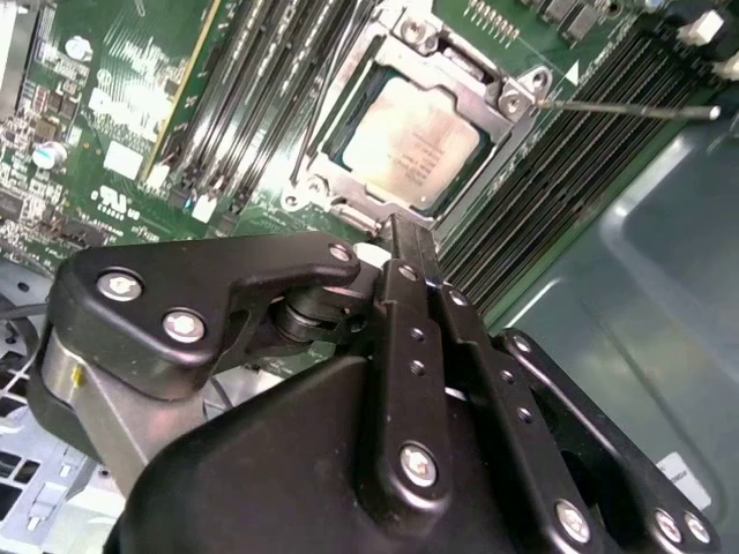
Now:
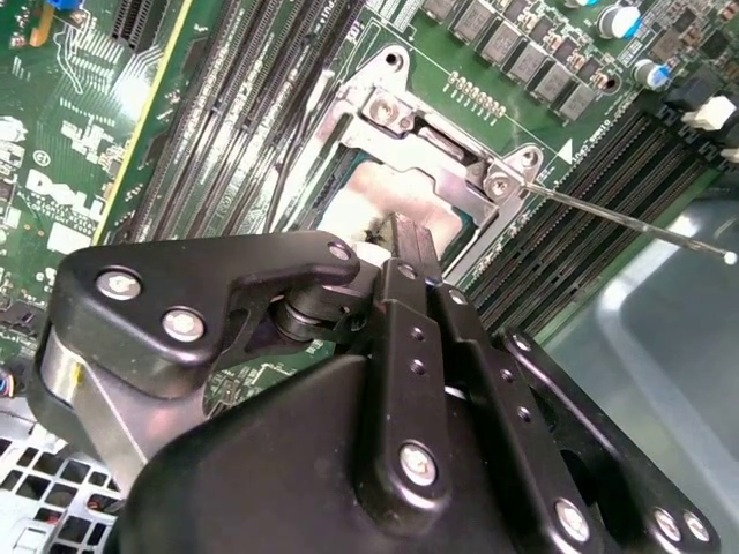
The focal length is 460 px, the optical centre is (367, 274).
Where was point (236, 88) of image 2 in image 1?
[281, 10]
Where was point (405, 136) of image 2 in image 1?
[432, 55]
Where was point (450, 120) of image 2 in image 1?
[470, 43]
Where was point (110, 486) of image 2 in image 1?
hidden
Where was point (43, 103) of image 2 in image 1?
[109, 24]
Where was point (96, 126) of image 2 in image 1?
[155, 46]
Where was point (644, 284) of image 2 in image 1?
[645, 202]
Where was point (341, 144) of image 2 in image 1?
[374, 62]
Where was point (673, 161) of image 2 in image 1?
[669, 81]
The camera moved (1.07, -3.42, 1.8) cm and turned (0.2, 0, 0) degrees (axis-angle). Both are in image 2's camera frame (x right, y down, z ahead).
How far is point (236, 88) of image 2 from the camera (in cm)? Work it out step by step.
In image 1: (281, 10)
Lens distortion: small
Corrected for the turn = (281, 10) rotated by (-0.2, 0, 0) degrees = (281, 12)
Disparity in y = 12 - 88 = -76 px
Pixels from centre = 12 - 274 = -262 px
Depth = (focal length · move down - pixels from centre · move ahead) / disparity = (460 · (-3.42) - (-262) · 1.8) / (-76) = (-1573.2 - (-471.6)) / (-76) = -1101.6 / (-76) = 14.5 cm
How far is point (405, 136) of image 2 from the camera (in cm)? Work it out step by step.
In image 1: (432, 55)
Lens distortion: small
Corrected for the turn = (432, 55) rotated by (-0.2, 0, 0) degrees = (432, 57)
Disparity in y = 57 - 136 = -79 px
Pixels from centre = 57 - 274 = -217 px
Depth = (focal length · move down - pixels from centre · move ahead) / disparity = (460 · (-3.42) - (-217) · 1.8) / (-79) = (-1573.2 - (-390.6)) / (-79) = -1182.6 / (-79) = 15.0 cm
